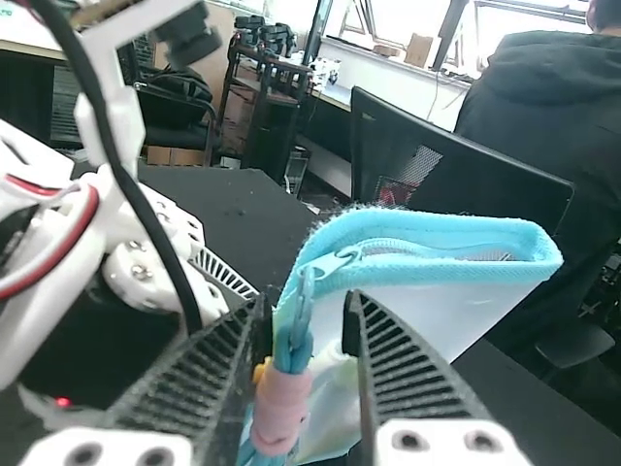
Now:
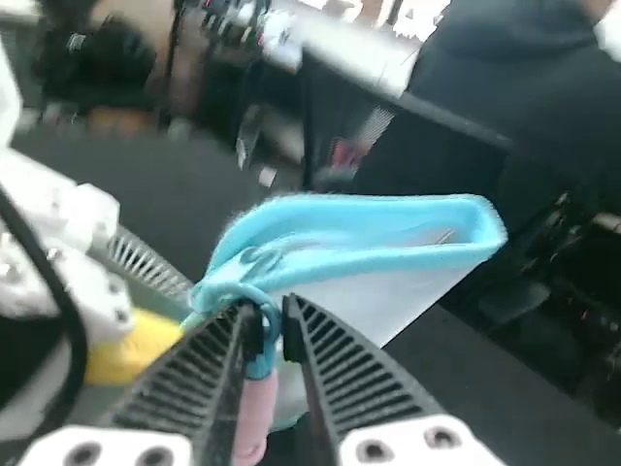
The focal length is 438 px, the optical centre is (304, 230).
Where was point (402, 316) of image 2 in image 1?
moved
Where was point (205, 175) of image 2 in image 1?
[260, 206]
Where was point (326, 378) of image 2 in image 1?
on the gripper
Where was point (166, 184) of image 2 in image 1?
[224, 214]
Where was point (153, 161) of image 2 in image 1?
[213, 191]
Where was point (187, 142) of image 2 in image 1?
[244, 173]
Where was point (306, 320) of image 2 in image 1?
moved
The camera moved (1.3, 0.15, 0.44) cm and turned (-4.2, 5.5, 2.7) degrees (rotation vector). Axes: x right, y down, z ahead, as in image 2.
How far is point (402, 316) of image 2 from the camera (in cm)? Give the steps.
In image 1: it moved, so can't triangulate
Estimated depth ~ 19.6 cm
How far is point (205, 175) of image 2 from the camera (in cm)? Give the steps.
In image 1: (260, 206)
Lens distortion: small
Without the rotation = (260, 206) rotated by (4.2, -5.5, -2.7) degrees = (215, 176)
Shift in x = 215 - 205 = 10 px
Pixels from centre = 215 - 304 = -89 px
Depth = (focal length * move right - pixels from centre * move ahead) / shift = (438 * 1.3 - (-89) * 0.44) / 10 = (569.4 - (-39.16)) / 10 = 608.56 / 10 = 60.9 cm
